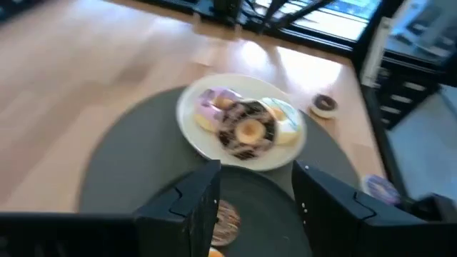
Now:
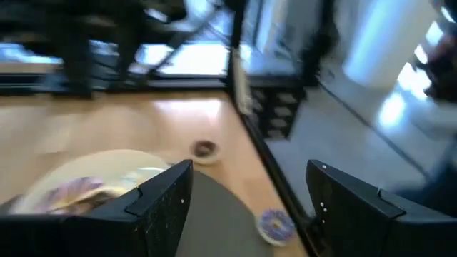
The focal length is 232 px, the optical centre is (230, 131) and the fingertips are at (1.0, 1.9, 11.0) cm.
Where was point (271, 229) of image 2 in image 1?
[375, 191]
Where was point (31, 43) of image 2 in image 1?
out of view
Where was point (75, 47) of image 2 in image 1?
out of view
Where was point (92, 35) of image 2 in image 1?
out of view
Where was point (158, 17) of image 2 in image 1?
out of view
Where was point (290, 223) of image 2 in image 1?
[394, 193]
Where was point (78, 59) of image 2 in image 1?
out of view
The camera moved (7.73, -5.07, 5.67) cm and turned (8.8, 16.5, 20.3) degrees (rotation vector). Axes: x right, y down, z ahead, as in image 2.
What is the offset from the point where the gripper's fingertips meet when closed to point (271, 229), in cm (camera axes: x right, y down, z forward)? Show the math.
Match in image 1: (375, 191)
Lens distortion: small
With the camera's turn undone = (375, 191) rotated by (-8.8, -16.5, -20.3) degrees = (314, 181)
Parallax in y = 181 - 229 = -48 px
Pixels from centre = 181 - 131 = 50 px
Depth = (focal length × move down - pixels from centre × move ahead) / parallax = (232 × (-5.07) - 50 × 5.67) / (-48) = (-1176.24 - 283.5) / (-48) = -1459.74 / (-48) = 30.4 cm
Right of the camera ≈ 5.4 cm
Down from the camera ≈ 13.0 cm
From the fingertips = (right, down, depth) - fingertips = (5.4, 13.0, 30.4) - (1.0, 1.9, 11.0) = (4.4, 11.1, 19.4) cm
Would closing now pinch that exact spot? no
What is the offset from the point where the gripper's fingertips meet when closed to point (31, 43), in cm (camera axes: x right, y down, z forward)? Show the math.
Match in image 1: out of view, so can't triangulate
Estimated depth ≈ 21.7 cm
Right of the camera ≈ -18.9 cm
Down from the camera ≈ -8.3 cm
From the fingertips = (right, down, depth) - fingertips = (-18.9, -8.3, 21.7) - (1.0, 1.9, 11.0) = (-19.9, -10.2, 10.7) cm
Would closing now pinch that exact spot? no
